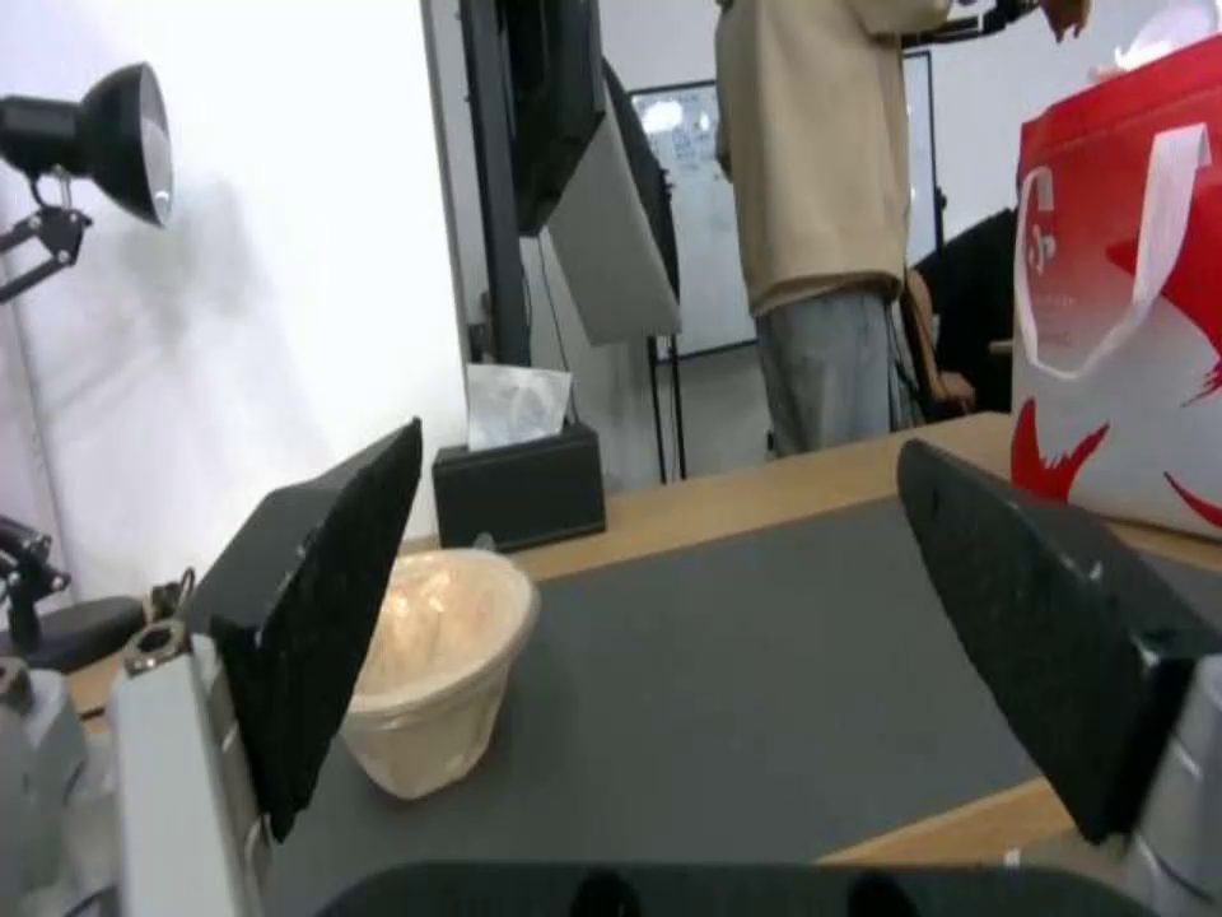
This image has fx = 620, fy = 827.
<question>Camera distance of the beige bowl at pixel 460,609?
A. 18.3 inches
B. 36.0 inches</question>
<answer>A. 18.3 inches</answer>
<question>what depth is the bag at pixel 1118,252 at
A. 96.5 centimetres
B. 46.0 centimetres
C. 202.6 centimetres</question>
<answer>B. 46.0 centimetres</answer>
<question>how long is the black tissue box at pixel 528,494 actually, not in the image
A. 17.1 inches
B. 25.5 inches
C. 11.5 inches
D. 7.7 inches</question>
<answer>D. 7.7 inches</answer>
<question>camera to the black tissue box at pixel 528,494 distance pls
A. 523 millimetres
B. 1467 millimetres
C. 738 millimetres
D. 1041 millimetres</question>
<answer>C. 738 millimetres</answer>
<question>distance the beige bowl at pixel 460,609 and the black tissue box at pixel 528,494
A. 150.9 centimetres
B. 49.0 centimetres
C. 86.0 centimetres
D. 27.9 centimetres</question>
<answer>D. 27.9 centimetres</answer>
